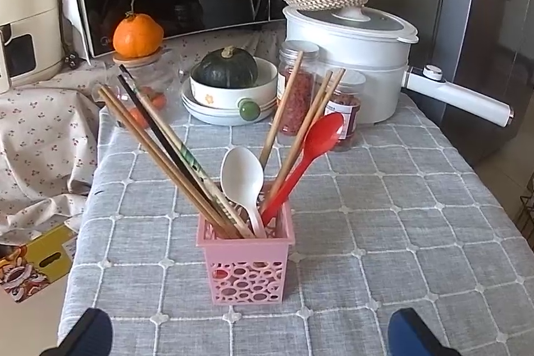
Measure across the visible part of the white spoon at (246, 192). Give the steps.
True span: about 3.0 cm
Edge pixels: (224, 193), (260, 192)
Apparent span = sqrt((260 - 224)^2 + (193 - 192)^2) = 36 px
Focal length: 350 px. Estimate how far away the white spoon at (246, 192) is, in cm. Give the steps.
Distance from the camera = focal length * true span / apparent span = 350 * 3.0 / 36 = 29.2 cm
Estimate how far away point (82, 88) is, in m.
0.565
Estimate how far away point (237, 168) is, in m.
0.268
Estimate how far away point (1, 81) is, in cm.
44.7
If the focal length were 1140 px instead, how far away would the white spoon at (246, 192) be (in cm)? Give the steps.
Distance from the camera = focal length * true span / apparent span = 1140 * 3.0 / 36 = 95.0 cm
